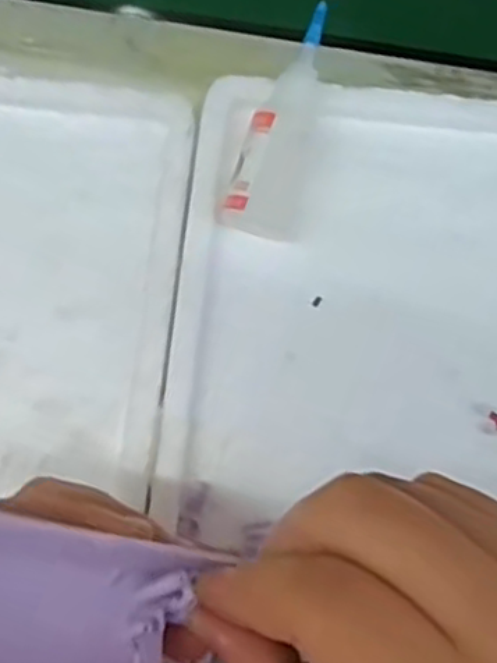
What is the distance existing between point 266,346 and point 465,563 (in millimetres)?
148

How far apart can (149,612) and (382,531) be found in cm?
7.2

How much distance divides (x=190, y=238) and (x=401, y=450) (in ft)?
0.355

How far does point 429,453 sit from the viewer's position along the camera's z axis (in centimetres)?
32.4

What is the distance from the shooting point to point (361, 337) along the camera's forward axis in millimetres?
331

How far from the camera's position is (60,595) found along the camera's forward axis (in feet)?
0.741

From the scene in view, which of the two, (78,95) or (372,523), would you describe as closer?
(372,523)

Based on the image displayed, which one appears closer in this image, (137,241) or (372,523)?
(372,523)

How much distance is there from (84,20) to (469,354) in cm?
21.3

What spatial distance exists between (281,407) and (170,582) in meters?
0.110

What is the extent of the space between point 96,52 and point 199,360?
0.144 m

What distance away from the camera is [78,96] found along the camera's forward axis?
339mm

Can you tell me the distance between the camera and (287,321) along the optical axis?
0.332 meters

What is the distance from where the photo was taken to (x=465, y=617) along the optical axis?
186 mm

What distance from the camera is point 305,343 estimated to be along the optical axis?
1.086 feet

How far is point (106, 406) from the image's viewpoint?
0.318 meters

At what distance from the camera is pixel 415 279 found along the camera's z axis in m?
0.335

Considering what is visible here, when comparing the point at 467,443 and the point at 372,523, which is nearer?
the point at 372,523

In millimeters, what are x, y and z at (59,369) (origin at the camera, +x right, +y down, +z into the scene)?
(-71, 14, 325)

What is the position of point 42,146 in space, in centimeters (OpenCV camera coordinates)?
(-8.2, -7.3, 33.9)

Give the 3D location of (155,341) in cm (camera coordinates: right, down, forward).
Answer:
(-3.4, 0.3, 32.0)
